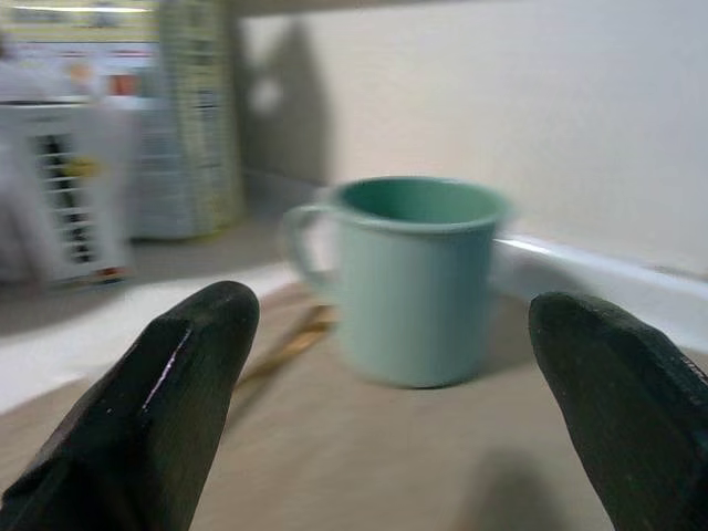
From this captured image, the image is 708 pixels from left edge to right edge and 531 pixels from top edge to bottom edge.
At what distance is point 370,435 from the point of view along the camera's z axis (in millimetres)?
185

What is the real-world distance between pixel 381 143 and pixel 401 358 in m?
0.207

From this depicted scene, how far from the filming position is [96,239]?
0.274 metres

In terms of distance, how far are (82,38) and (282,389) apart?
10.79 inches

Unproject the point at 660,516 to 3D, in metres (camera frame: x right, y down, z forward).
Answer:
(0.043, 0.036, 0.063)

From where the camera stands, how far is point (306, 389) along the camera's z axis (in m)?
0.208

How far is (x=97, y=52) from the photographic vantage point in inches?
11.79

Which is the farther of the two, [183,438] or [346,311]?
[346,311]

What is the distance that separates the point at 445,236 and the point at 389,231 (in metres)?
0.023

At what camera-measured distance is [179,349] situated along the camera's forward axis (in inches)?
2.70

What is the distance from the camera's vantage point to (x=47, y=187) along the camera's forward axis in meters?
0.246

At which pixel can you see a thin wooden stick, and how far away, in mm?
(283, 349), 235 mm

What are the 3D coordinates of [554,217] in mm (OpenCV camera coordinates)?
(126, -30, 288)

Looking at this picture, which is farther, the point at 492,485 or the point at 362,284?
the point at 362,284

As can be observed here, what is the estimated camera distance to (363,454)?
176 mm

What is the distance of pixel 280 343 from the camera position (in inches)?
9.41

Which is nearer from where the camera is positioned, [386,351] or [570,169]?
[386,351]

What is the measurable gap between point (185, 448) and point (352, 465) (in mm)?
116
